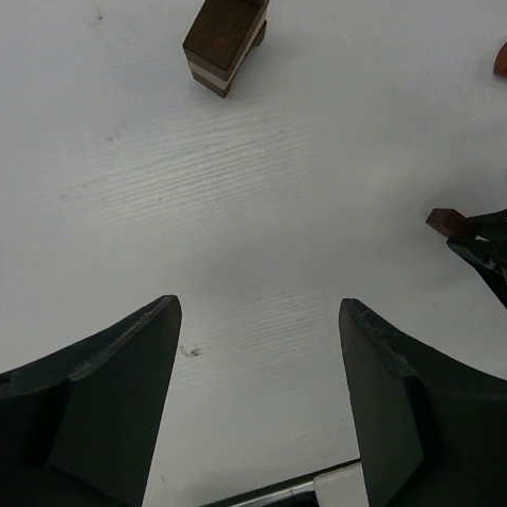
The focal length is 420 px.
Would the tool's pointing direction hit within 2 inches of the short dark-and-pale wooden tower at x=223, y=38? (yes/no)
yes

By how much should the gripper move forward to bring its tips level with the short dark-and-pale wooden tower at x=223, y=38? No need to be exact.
roughly 17 centimetres

